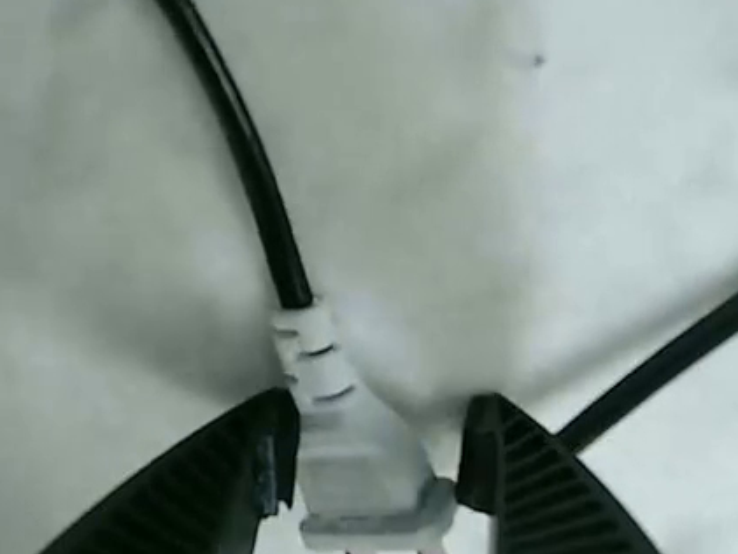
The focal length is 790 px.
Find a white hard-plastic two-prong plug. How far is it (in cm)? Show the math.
Pixel: (374, 495)
Edge pixels: (299, 469), (424, 452)
Span in pixels = sqrt((424 - 299)^2 + (469 - 452)^2) = 126 px
Real span ≈ 2.0 cm
Depth = focal length * real span / span in pixels = 790 * 2.0 / 126 = 12.5 cm
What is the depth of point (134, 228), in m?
0.105
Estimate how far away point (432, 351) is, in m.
0.113
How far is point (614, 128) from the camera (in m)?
0.095
